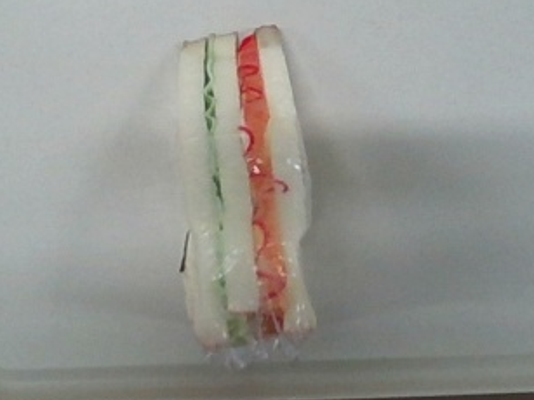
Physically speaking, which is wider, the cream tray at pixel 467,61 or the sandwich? the cream tray
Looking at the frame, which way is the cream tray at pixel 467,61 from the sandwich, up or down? up
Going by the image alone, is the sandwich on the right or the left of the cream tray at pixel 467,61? left
